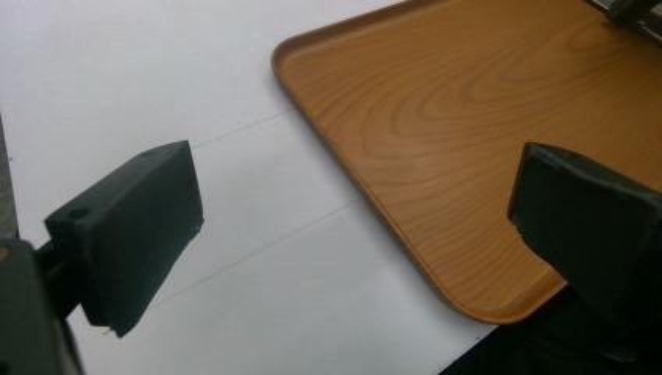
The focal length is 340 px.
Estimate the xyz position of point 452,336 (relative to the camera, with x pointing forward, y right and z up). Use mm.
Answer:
(185, 66, -82)

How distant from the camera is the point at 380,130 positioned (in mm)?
255

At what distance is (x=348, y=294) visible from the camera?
0.633 ft

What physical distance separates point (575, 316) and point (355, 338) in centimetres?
12.5

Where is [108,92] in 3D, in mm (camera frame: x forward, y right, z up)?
(259, -171, 73)

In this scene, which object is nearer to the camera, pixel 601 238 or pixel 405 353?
pixel 601 238

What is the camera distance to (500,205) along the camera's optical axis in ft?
0.747

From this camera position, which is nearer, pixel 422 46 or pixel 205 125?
pixel 205 125

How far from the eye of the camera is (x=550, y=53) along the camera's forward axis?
12.36 inches

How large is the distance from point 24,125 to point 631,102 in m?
0.476

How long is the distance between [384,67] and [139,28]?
22.1 cm

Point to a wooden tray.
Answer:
[436,117]

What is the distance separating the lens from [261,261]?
199 mm

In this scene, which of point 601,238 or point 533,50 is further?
point 533,50

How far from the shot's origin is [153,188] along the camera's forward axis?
0.247 feet

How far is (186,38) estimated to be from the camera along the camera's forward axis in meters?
0.298

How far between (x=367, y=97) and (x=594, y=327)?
0.682 ft

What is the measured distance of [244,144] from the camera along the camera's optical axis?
24.3 centimetres
